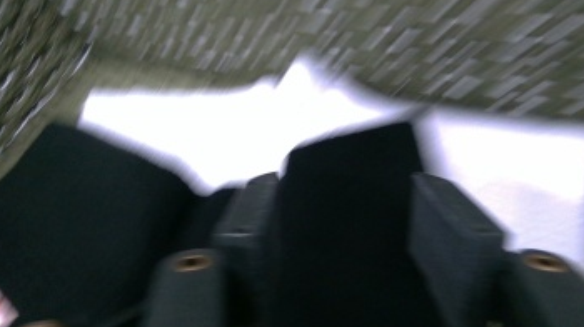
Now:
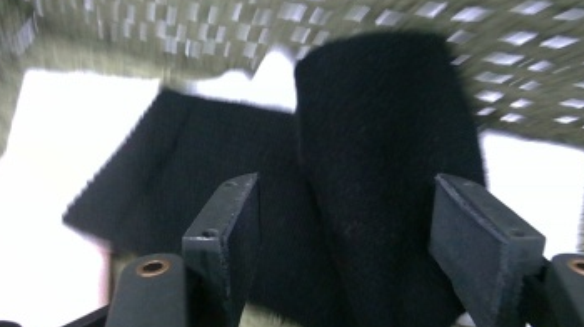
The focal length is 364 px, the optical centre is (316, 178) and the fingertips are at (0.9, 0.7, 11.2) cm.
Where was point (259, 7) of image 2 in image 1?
[285, 19]
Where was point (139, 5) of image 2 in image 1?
[180, 25]
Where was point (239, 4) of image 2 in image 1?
[269, 14]
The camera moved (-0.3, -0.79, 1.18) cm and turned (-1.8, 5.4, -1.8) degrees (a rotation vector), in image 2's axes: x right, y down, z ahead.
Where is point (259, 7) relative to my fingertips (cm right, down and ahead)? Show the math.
In image 1: (285, 19)
Lens distortion: small
Without the rotation = (285, 19) rotated by (1.8, -5.4, 1.8) degrees = (255, 2)
Parallax in y = 2 - 7 = -5 px, too small to triangulate
Depth by eye: about 14.1 cm
Right of the camera = (x - centre x) * depth / focal length = (259 - 316) * 14.1 / 364 = -2.2 cm
Down from the camera = (y - centre y) * depth / focal length = (7 - 178) * 14.1 / 364 = -6.6 cm
From the fingertips = (right, down, depth) - fingertips = (-2.2, -6.6, 14.1) - (0.9, 0.7, 11.2) = (-3.1, -7.3, 2.9) cm
Is that point where the fingertips would close? no
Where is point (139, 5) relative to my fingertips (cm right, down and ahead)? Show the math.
In image 1: (180, 25)
Lens distortion: small
Without the rotation = (180, 25) rotated by (1.8, -5.4, 1.8) degrees = (142, 0)
Parallax in y = 0 - 5 = -5 px, too small to triangulate
Depth by eye: about 16.7 cm
Right of the camera = (x - centre x) * depth / focal length = (139 - 316) * 16.7 / 364 = -8.1 cm
Down from the camera = (y - centre y) * depth / focal length = (5 - 178) * 16.7 / 364 = -7.9 cm
From the fingertips = (right, down, depth) - fingertips = (-8.1, -7.9, 16.7) - (0.9, 0.7, 11.2) = (-9.0, -8.6, 5.5) cm
Is that point where the fingertips would close? no
